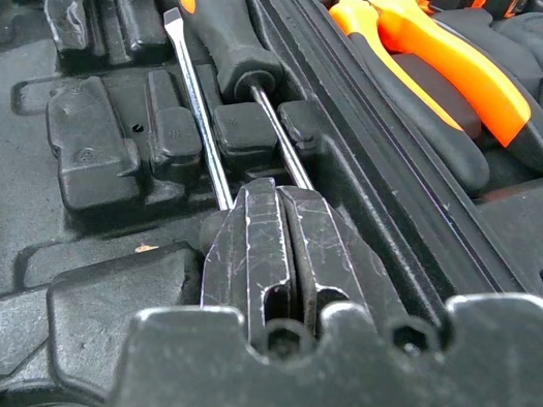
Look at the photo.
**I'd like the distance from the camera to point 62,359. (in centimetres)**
I'd say 8.8 centimetres.

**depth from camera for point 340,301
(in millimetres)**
Point 340,301 sits about 63 millimetres away.

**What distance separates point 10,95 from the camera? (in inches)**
Roughly 5.9 inches from the viewpoint.

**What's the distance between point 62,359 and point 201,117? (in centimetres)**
About 8.4 centimetres, straight-line.

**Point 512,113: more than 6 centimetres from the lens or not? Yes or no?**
yes

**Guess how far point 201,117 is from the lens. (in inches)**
Roughly 5.4 inches.

